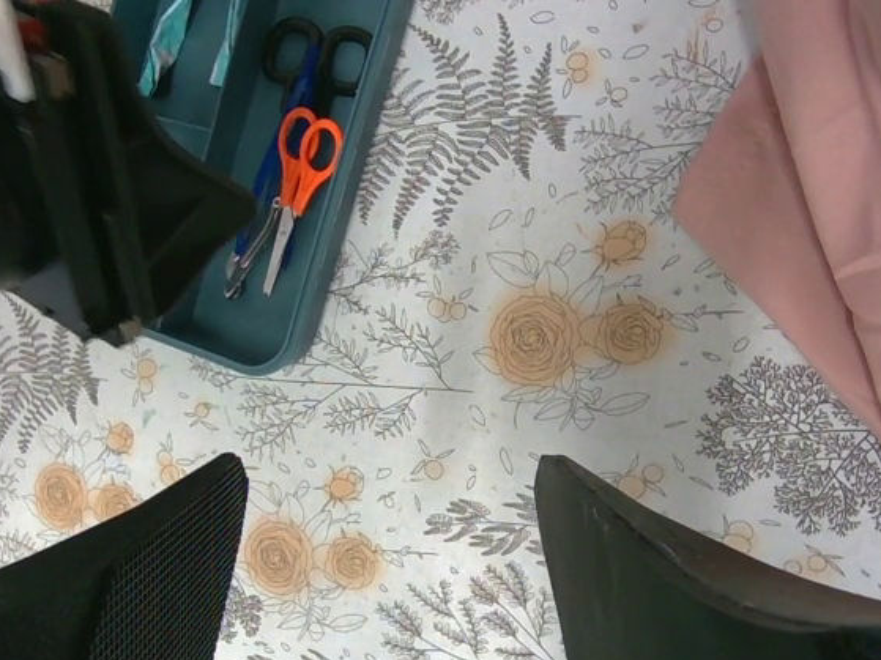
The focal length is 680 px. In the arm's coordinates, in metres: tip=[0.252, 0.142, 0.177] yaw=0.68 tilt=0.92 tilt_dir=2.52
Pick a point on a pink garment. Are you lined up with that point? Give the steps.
Pink garment: at (867, 197)
Where the gripper would land if lowered vertically: (521, 425)
Error right in the picture ~ 0.126 m
Error up in the picture ~ 0.082 m
Picture right, in the arm's axes = (cos(yaw), sin(yaw)) = (cos(0.68), sin(0.68)) = (0.778, 0.629)
Picture up, in the arm's axes = (-sin(yaw), cos(yaw)) = (-0.629, 0.778)
Move = error right * picture right + error up * picture up = 0.126 * (0.778, 0.629) + 0.082 * (-0.629, 0.778) = (0.046, 0.143) m
Goal = tip + move = (0.252, 0.142) + (0.046, 0.143) = (0.298, 0.285) m
Distance to move = sqrt(0.046**2 + 0.143**2) = 0.150 m
Lined up (within 0.02 m)? 0.150 >= 0.02, so no
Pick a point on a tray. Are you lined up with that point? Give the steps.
Tray: at (251, 331)
Where the gripper would land if lowered vertically: (521, 425)
Error right in the picture ~ -0.139 m
Error up in the picture ~ 0.048 m
Picture right, in the arm's axes = (cos(yaw), sin(yaw)) = (cos(0.68), sin(0.68)) = (0.778, 0.629)
Picture up, in the arm's axes = (-sin(yaw), cos(yaw)) = (-0.629, 0.778)
Move = error right * picture right + error up * picture up = -0.139 * (0.778, 0.629) + 0.048 * (-0.629, 0.778) = (-0.138, -0.050) m
Goal = tip + move = (0.252, 0.142) + (-0.138, -0.050) = (0.114, 0.092) m
Distance to move = sqrt((-0.138)**2 + (-0.050)**2) = 0.147 m
Lined up (within 0.02 m)? 0.147 >= 0.02, so no
